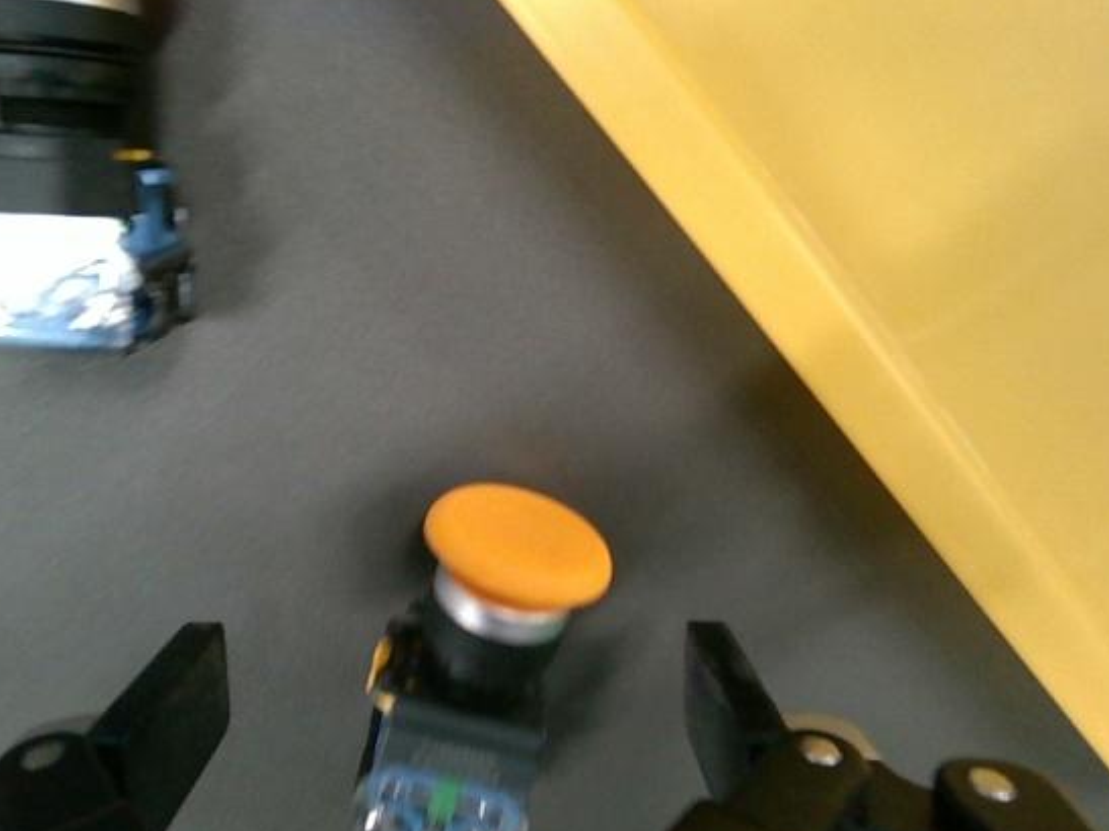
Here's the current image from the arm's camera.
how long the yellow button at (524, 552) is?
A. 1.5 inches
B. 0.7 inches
A
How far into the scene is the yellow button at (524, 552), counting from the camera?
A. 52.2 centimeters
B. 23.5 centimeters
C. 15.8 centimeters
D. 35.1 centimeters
C
